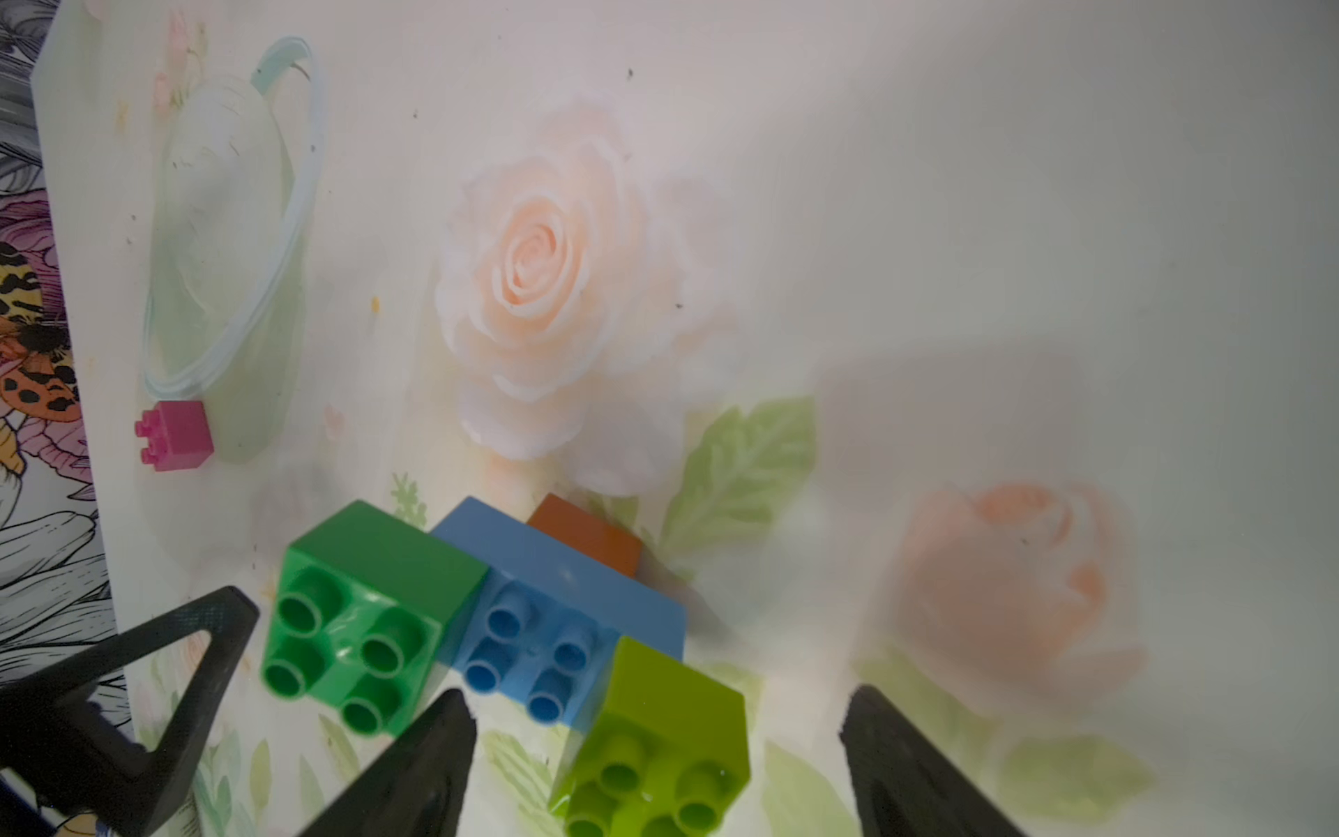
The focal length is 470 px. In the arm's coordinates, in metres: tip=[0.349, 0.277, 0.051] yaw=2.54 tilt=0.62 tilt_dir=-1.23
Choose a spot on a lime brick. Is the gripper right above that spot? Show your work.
Lime brick: pixel (668, 717)
Spot straight below the gripper: (660, 705)
Gap right in the image: about 0.005 m
Gap up in the image: about 0.003 m
Image right, in the arm's axes = (cos(yaw), sin(yaw)) = (cos(2.54), sin(2.54)) = (-0.824, 0.566)
Image up, in the arm's axes = (-sin(yaw), cos(yaw)) = (-0.566, -0.824)
Move = gap right * image right + gap up * image up = 0.005 * (-0.824, 0.566) + 0.003 * (-0.566, -0.824) = (-0.006, 0.000) m
Goal = tip + move = (0.349, 0.277) + (-0.006, 0.000) = (0.343, 0.277) m
Distance to move = sqrt((-0.006)^2 + 0.000^2) = 0.006 m
Lined up (within 0.02 m)? 0.006 < 0.02, so yes
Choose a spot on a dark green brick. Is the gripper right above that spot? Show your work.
Dark green brick: pixel (362, 579)
Spot straight below the gripper: (660, 705)
Gap right in the image: about -0.050 m
Gap up in the image: about 0.025 m
Image right, in the arm's axes = (cos(yaw), sin(yaw)) = (cos(2.54), sin(2.54)) = (-0.824, 0.566)
Image up, in the arm's axes = (-sin(yaw), cos(yaw)) = (-0.566, -0.824)
Move = gap right * image right + gap up * image up = -0.050 * (-0.824, 0.566) + 0.025 * (-0.566, -0.824) = (0.027, -0.049) m
Goal = tip + move = (0.349, 0.277) + (0.027, -0.049) = (0.376, 0.228) m
Distance to move = sqrt(0.027^2 + (-0.049)^2) = 0.056 m
Lined up (within 0.02 m)? 0.056 >= 0.02, so no
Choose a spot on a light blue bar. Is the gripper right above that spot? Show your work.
Light blue bar: pixel (552, 579)
Spot straight below the gripper: (660, 705)
Gap right in the image: about -0.030 m
Gap up in the image: about 0.018 m
Image right, in the arm's axes = (cos(yaw), sin(yaw)) = (cos(2.54), sin(2.54)) = (-0.824, 0.566)
Image up, in the arm's axes = (-sin(yaw), cos(yaw)) = (-0.566, -0.824)
Move = gap right * image right + gap up * image up = -0.030 * (-0.824, 0.566) + 0.018 * (-0.566, -0.824) = (0.015, -0.032) m
Goal = tip + move = (0.349, 0.277) + (0.015, -0.032) = (0.364, 0.245) m
Distance to move = sqrt(0.015^2 + (-0.032)^2) = 0.035 m
Lined up (within 0.02 m)? 0.035 >= 0.02, so no
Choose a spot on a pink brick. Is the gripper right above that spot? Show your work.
Pink brick: pixel (177, 436)
Spot straight below the gripper: (660, 705)
Gap right in the image: about -0.337 m
Gap up in the image: about 0.028 m
Image right, in the arm's axes = (cos(yaw), sin(yaw)) = (cos(2.54), sin(2.54)) = (-0.824, 0.566)
Image up, in the arm's axes = (-sin(yaw), cos(yaw)) = (-0.566, -0.824)
Move = gap right * image right + gap up * image up = -0.337 * (-0.824, 0.566) + 0.028 * (-0.566, -0.824) = (0.262, -0.214) m
Goal = tip + move = (0.349, 0.277) + (0.262, -0.214) = (0.611, 0.063) m
Distance to move = sqrt(0.262^2 + (-0.214)^2) = 0.338 m
Lined up (within 0.02 m)? 0.338 >= 0.02, so no
